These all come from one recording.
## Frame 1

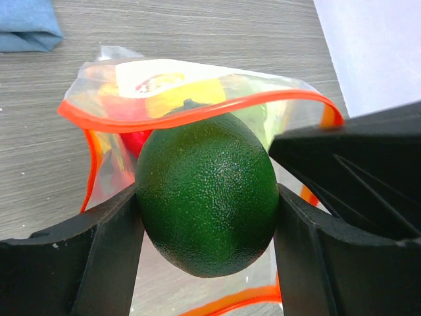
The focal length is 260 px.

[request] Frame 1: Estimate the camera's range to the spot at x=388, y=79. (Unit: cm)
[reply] about 52.0 cm
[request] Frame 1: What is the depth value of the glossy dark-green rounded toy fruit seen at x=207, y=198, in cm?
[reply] about 10.0 cm
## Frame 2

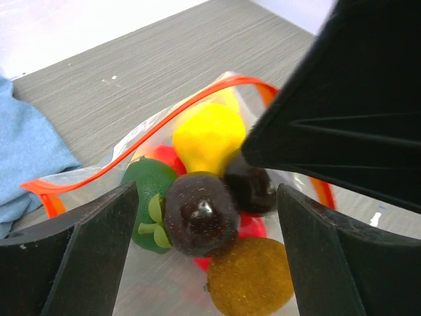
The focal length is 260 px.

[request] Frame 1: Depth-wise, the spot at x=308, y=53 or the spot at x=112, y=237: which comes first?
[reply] the spot at x=112, y=237
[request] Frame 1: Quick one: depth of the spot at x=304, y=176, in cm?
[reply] about 13.1 cm
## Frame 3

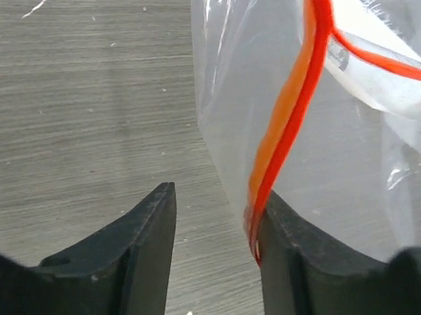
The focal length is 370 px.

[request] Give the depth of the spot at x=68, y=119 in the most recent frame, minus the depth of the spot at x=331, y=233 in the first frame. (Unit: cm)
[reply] 20.7 cm
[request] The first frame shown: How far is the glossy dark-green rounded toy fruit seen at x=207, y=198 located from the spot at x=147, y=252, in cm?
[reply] about 24.0 cm
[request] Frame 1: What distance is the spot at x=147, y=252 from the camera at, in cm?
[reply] about 30.6 cm
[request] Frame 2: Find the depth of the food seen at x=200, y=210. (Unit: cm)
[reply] about 16.8 cm
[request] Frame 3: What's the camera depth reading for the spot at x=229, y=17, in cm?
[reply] about 33.3 cm
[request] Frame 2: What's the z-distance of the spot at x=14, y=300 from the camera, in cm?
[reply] about 6.0 cm
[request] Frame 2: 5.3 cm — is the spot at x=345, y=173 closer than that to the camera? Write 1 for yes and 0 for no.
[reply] 0
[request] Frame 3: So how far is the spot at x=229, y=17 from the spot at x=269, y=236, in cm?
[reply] about 26.6 cm
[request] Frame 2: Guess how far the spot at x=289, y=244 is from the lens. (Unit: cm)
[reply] about 12.5 cm
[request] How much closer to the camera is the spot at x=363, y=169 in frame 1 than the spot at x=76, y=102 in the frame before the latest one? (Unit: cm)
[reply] 31.4 cm
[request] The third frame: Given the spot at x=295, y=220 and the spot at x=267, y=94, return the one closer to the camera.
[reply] the spot at x=295, y=220
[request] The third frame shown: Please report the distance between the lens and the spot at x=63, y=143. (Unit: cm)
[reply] about 28.0 cm
